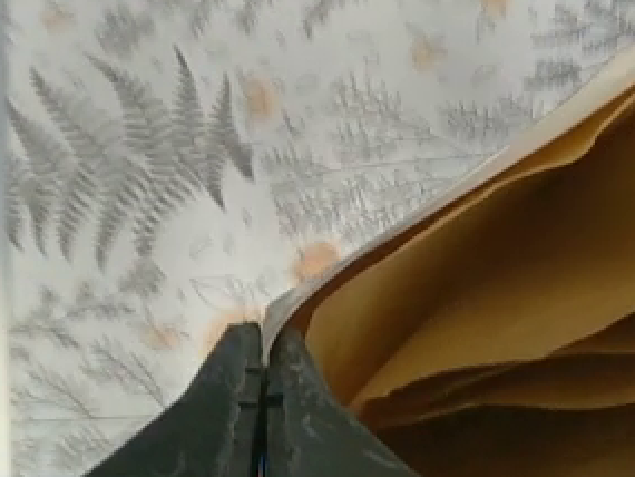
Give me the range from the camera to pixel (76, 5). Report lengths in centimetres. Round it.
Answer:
around 41 centimetres
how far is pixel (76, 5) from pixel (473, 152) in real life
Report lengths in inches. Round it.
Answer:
around 8 inches
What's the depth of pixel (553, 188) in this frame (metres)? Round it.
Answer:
around 0.15 metres
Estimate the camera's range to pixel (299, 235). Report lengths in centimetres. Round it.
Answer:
around 40 centimetres
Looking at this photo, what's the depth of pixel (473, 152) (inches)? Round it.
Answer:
around 16 inches
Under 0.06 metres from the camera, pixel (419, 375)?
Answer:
no
